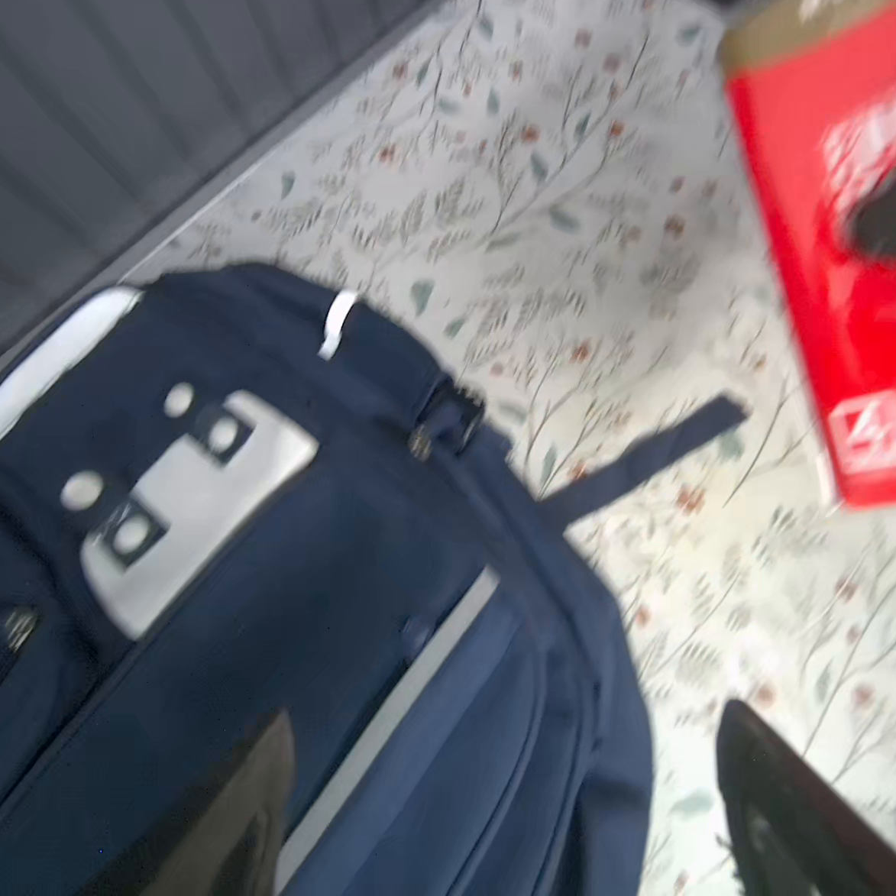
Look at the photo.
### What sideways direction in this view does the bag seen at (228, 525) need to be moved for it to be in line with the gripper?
right

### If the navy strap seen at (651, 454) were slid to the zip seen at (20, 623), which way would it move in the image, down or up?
down

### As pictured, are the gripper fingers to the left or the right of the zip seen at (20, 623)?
right

